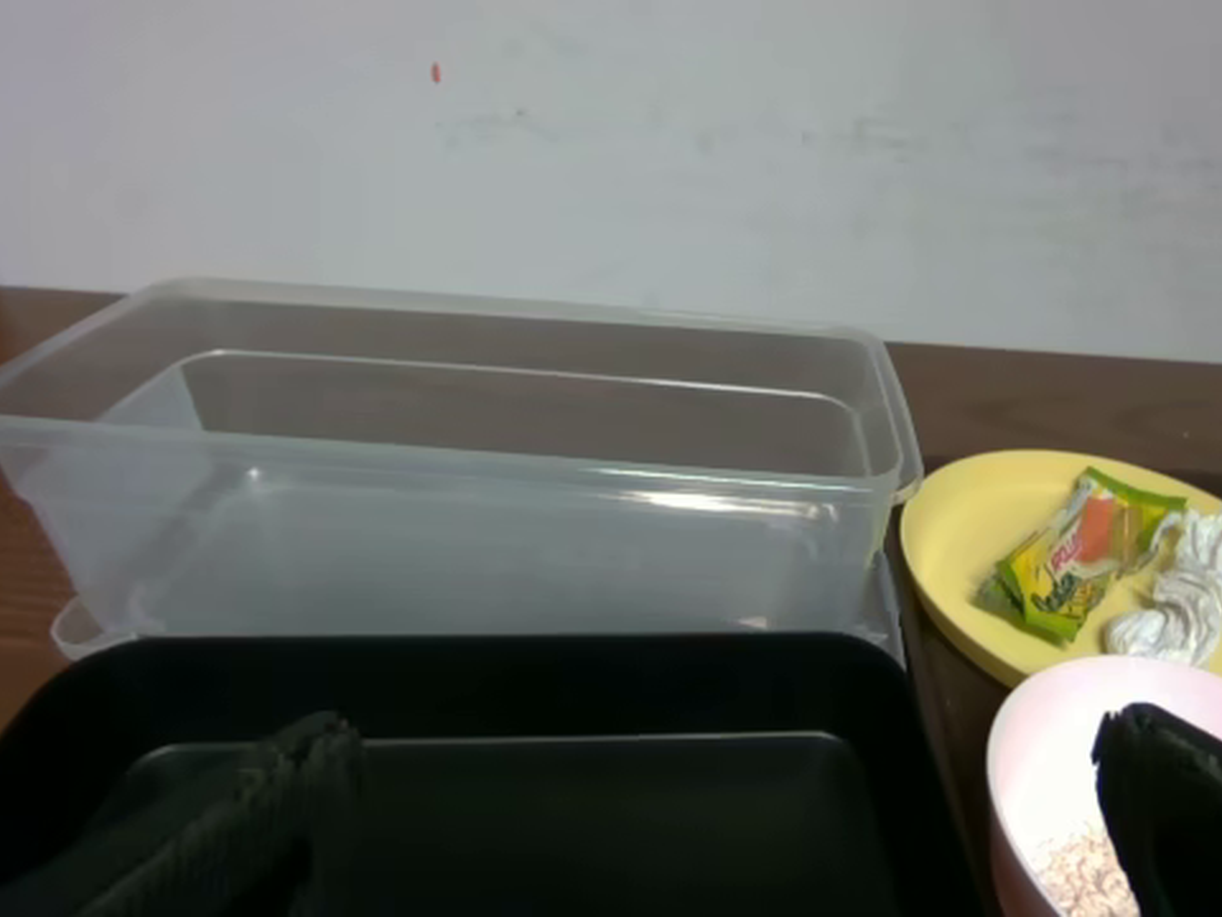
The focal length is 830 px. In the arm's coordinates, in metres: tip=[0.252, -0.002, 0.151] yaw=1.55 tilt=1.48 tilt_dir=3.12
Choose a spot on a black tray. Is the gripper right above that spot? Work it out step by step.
Black tray: pixel (627, 775)
Spot straight below the gripper: below the picture
Gap right in the picture: about -0.020 m
Gap up in the picture: about 0.120 m
Picture right, in the arm's axes = (cos(yaw), sin(yaw)) = (cos(1.55), sin(1.55)) = (0.021, 1.000)
Picture up, in the arm's axes = (-sin(yaw), cos(yaw)) = (-1.000, 0.021)
Move = gap right * picture right + gap up * picture up = -0.020 * (0.021, 1.000) + 0.120 * (-1.000, 0.021) = (-0.120, -0.017) m
Target = tip + move = (0.252, -0.002) + (-0.120, -0.017) = (0.132, -0.019) m
Length of the move = sqrt((-0.120)^2 + (-0.017)^2) = 0.121 m
Lined up (within 0.02 m)? 0.121 >= 0.02, so no
